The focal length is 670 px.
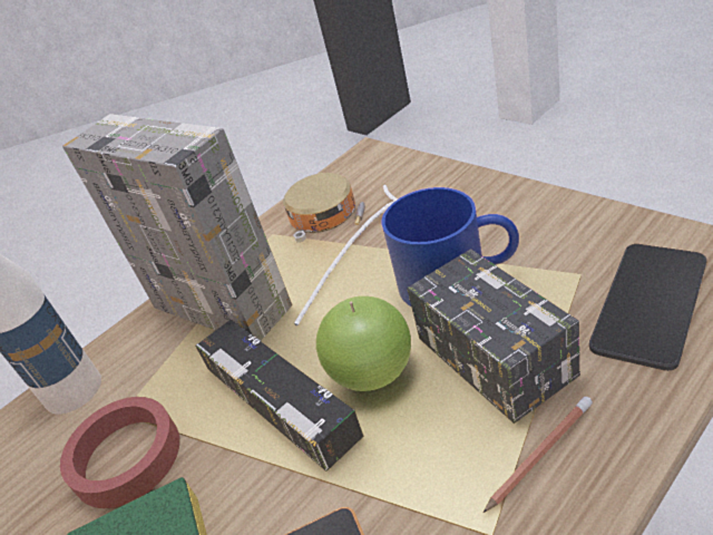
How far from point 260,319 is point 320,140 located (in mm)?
1899

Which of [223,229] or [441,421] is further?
[223,229]

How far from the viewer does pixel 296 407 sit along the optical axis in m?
0.55

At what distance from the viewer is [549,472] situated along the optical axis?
495 millimetres

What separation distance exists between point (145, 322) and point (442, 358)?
34.5cm

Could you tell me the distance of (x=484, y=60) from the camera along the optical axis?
106.19 inches

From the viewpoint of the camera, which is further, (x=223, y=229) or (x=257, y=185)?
(x=257, y=185)

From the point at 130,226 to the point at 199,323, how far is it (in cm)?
12.8

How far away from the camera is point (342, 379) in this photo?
0.56m

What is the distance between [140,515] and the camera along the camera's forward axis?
508 mm

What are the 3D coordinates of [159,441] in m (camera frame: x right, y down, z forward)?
(-0.167, 0.148, 0.567)

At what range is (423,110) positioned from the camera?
248.4 cm

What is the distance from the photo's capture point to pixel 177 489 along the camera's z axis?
0.52 metres

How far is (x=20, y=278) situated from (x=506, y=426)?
436 mm

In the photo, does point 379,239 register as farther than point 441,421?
Yes

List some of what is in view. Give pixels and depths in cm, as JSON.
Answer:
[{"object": "phone", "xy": [650, 307], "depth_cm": 58.3}, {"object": "pencil", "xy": [538, 454], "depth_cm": 49.6}, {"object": "box", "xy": [496, 333], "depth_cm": 51.7}]

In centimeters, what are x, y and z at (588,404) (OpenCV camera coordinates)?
(18.2, 10.7, 52.1)

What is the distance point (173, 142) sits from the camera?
571mm
